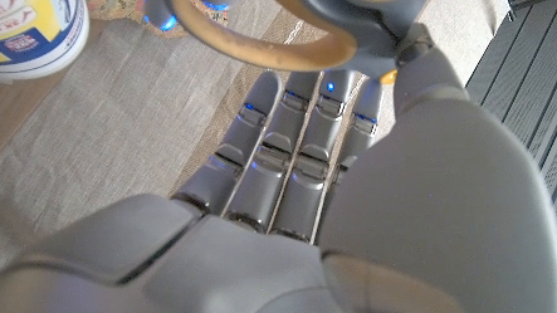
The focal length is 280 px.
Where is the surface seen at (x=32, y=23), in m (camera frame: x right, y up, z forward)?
(-0.142, 0.073, 0.200)

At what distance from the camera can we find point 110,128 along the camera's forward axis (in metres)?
0.630

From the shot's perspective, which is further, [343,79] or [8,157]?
[8,157]

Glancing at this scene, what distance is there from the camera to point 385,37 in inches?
3.76

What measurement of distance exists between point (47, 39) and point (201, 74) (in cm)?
45.9

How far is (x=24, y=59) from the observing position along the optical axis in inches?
9.08

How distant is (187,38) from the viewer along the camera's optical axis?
660 mm

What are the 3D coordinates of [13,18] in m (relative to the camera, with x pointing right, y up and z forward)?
(-0.140, 0.069, 0.186)

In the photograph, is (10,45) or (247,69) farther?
(247,69)

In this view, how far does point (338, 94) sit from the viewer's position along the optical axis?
0.440 ft

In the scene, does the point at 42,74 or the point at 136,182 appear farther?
the point at 136,182

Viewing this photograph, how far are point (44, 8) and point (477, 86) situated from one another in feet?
7.222

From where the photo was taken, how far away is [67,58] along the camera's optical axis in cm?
26.8

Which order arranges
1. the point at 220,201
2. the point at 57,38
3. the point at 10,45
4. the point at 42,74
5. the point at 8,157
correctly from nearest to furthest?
the point at 220,201, the point at 10,45, the point at 57,38, the point at 42,74, the point at 8,157

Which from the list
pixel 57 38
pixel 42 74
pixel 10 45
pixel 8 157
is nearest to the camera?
pixel 10 45

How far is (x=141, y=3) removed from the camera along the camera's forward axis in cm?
49.1

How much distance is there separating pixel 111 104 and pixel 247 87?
0.885 ft

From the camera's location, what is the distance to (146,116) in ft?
2.125

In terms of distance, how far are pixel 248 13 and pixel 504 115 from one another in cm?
160.1

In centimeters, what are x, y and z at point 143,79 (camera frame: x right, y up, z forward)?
(-26.5, 14.4, 64.2)

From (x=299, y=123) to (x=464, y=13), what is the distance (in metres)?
1.033

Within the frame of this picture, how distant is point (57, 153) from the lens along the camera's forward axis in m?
0.609

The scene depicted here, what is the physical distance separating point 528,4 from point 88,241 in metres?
2.656
